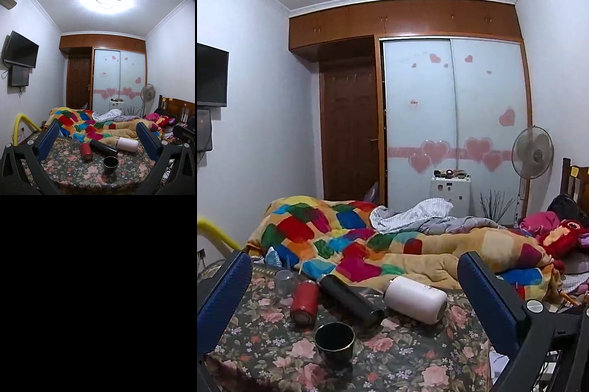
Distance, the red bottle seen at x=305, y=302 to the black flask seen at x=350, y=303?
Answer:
about 10.5 centimetres
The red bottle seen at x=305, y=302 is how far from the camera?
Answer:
about 49.6 centimetres
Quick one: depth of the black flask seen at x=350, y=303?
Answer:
about 50.5 centimetres
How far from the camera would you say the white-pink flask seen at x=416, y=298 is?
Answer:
about 50.0 centimetres
